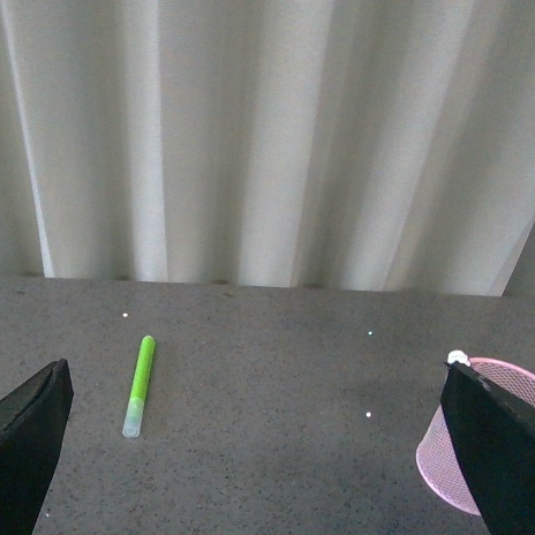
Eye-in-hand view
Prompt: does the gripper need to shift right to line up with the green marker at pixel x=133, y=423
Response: No

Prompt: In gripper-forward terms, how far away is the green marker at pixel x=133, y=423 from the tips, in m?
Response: 0.23

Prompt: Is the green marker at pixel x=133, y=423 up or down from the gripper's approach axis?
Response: down

